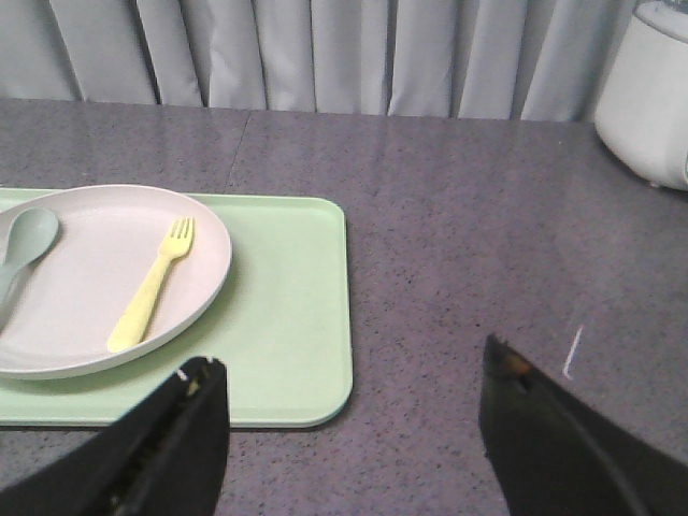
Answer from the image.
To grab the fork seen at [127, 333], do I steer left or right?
left
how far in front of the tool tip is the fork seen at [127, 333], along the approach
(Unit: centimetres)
24.0
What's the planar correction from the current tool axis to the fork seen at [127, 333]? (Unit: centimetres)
15.9 to the left / 12.5 down
